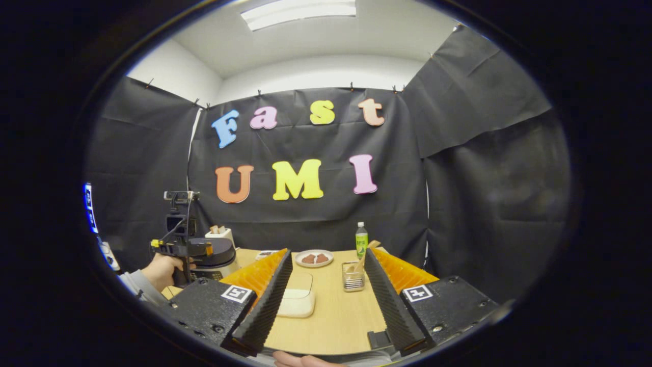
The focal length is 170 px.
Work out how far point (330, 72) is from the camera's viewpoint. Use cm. 135.2 centimeters
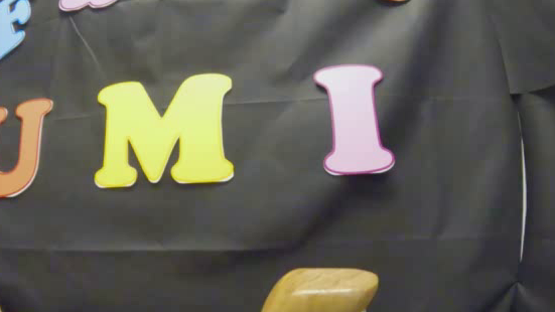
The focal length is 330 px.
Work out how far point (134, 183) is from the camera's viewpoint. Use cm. 72.2 centimeters
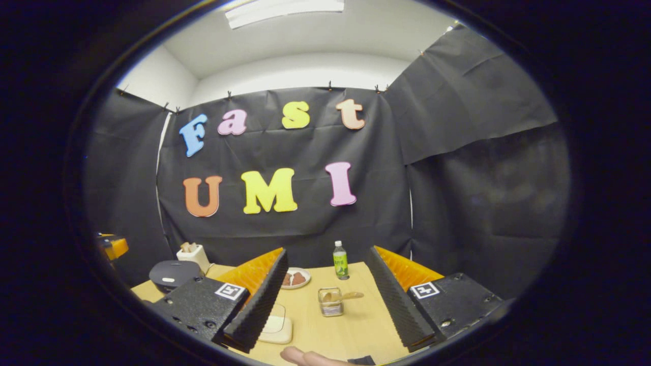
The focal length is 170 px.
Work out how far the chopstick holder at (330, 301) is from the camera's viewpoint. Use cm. 39.4 centimeters
